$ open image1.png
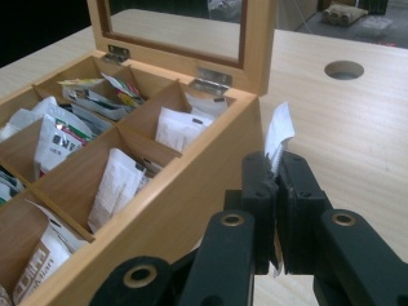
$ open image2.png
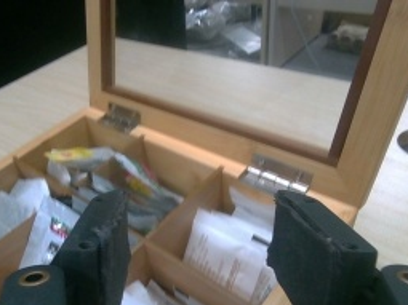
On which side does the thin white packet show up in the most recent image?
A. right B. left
B.
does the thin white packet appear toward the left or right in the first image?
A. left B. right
A.
